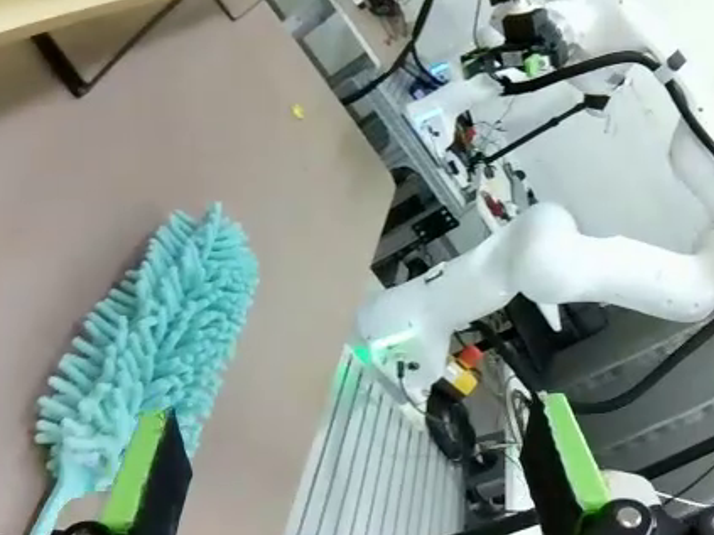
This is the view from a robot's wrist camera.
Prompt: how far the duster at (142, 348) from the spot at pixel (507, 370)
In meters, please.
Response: They're about 0.984 m apart.

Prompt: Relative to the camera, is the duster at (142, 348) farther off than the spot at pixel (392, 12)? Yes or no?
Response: No.

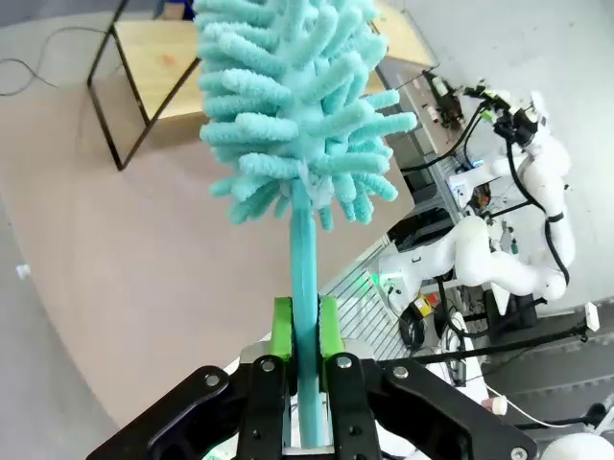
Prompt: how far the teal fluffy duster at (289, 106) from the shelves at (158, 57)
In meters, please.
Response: They're about 0.483 m apart.

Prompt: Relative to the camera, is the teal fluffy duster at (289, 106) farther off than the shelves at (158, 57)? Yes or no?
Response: No.

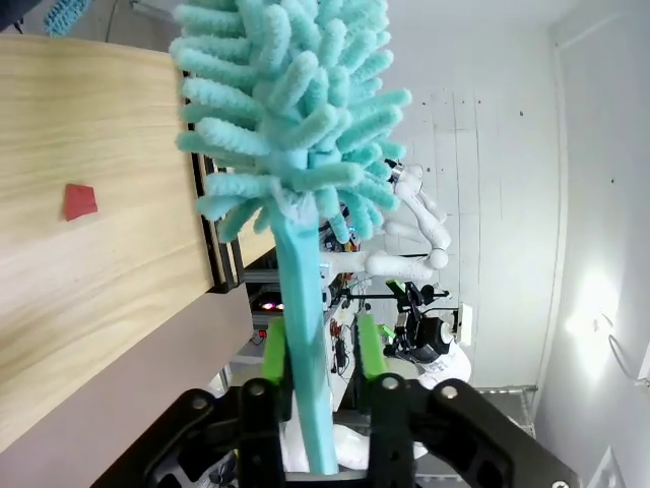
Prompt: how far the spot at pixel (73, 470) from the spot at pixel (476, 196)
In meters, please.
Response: They're about 3.380 m apart.

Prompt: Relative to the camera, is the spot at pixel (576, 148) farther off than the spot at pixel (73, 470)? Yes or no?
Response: Yes.

